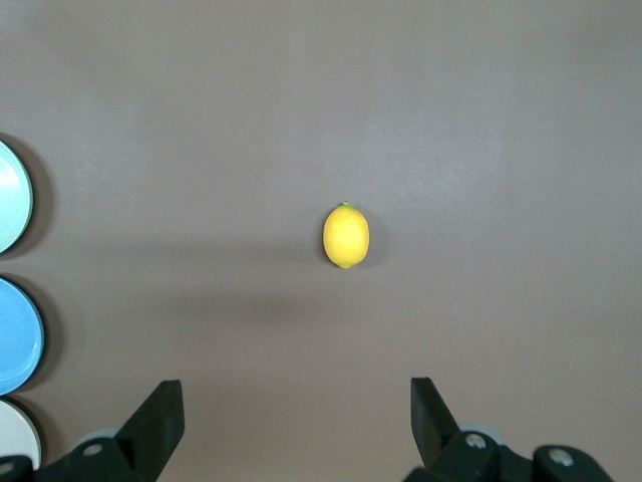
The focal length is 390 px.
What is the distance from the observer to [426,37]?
542 millimetres

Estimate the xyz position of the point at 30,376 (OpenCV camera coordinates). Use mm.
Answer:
(-460, 210, 604)

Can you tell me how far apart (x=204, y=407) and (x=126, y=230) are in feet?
0.990

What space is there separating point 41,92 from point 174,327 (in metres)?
0.403

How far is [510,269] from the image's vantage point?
0.570m

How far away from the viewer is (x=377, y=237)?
0.574 metres

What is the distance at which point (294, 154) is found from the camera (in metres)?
0.567

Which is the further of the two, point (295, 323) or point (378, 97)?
point (295, 323)

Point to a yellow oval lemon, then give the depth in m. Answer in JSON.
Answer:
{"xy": [346, 235], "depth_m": 0.516}

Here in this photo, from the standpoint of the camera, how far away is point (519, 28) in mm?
535

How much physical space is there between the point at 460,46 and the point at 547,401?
54.1 cm

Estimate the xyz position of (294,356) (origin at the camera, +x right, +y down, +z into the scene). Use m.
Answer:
(-0.045, 0.176, 0.599)

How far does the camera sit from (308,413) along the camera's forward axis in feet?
1.991

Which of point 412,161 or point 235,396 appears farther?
point 235,396

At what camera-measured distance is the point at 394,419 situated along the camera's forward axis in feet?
1.975

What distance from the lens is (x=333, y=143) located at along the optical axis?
1.846ft

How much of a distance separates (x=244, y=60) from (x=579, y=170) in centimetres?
50.6
